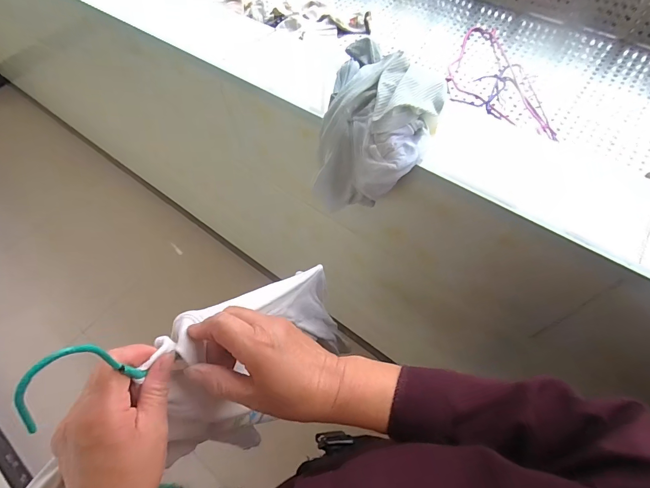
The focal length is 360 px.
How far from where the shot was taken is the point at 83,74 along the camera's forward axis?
1.971 metres

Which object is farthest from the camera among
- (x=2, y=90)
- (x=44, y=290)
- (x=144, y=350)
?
(x=2, y=90)

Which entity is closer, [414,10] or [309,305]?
[309,305]

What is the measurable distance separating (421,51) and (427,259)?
51.1 centimetres

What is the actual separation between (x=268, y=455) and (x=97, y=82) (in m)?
2.117

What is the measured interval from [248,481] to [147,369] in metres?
1.051

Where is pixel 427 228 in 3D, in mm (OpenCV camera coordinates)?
(147, -22, 505)

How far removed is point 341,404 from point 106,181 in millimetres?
2377

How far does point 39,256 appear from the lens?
1620 mm

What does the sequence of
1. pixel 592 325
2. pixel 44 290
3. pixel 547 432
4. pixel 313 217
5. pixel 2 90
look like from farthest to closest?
pixel 2 90 > pixel 44 290 > pixel 313 217 > pixel 592 325 > pixel 547 432

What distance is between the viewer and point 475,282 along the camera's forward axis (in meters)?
0.539

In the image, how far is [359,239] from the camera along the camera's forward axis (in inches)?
26.06

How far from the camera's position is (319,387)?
266mm

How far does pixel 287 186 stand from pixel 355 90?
293 mm

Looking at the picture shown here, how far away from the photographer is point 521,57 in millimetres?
755

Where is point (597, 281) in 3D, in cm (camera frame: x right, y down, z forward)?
(28.8, 3.9, 37.5)

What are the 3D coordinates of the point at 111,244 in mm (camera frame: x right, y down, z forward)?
(-1058, 3, 1760)

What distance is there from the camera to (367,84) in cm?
43.9

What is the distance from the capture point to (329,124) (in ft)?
1.474

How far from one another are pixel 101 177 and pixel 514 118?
7.438 feet

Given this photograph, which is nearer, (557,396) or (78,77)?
(557,396)

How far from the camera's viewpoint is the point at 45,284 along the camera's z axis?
1.493 meters
